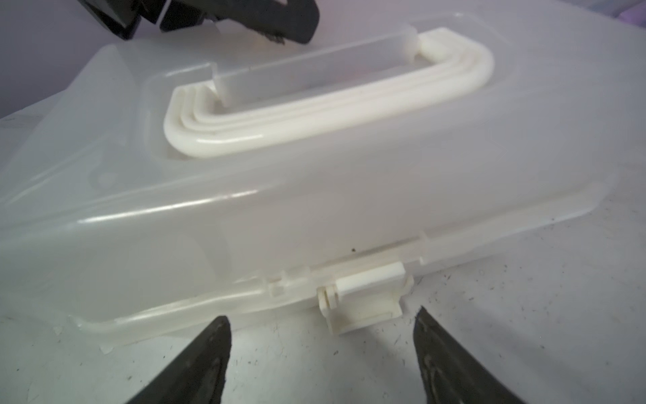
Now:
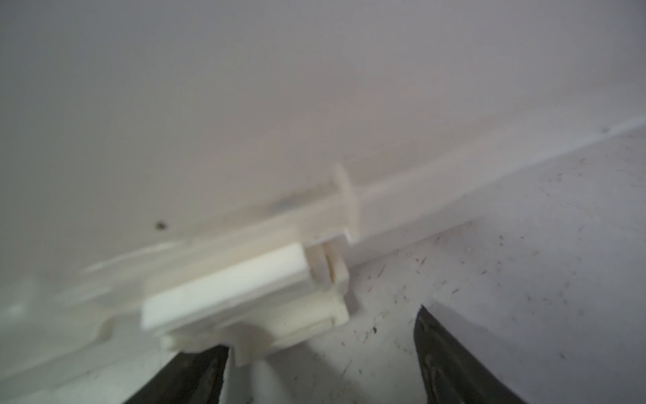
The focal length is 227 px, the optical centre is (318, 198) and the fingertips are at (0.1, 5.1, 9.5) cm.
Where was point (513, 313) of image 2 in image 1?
[510, 317]
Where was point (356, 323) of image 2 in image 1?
[404, 316]
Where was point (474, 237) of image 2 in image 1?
[487, 264]
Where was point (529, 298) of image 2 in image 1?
[522, 308]
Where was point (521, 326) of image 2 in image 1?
[515, 326]
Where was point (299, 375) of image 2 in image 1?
[367, 340]
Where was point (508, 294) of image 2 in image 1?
[507, 304]
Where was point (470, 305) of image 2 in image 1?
[480, 309]
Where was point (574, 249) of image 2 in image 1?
[558, 279]
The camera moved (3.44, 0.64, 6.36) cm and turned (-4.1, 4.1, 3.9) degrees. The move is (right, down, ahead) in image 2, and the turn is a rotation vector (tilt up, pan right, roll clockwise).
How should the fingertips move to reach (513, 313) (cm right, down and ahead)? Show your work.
In image 1: (510, 317)
Lens distortion: small, but non-square pixels can throw off triangulation
Depth by eye ≈ 9.9 cm
Right of the camera ≈ 8.5 cm
Down from the camera ≈ 4.7 cm
Offset = (right, down, depth) - fingertips = (8.5, 4.7, 9.9) - (0.1, 5.1, 9.5) = (8.4, -0.4, 0.4) cm
Is that point where the fingertips would close? no
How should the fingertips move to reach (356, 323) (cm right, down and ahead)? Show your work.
In image 1: (404, 316)
Lens distortion: small, but non-square pixels can throw off triangulation
Depth by eye ≈ 10.2 cm
Right of the camera ≈ 1.7 cm
Down from the camera ≈ 5.2 cm
Offset = (right, down, depth) - fingertips = (1.7, 5.2, 10.2) - (0.1, 5.1, 9.5) = (1.6, 0.1, 0.7) cm
Is that point where the fingertips would close? maybe
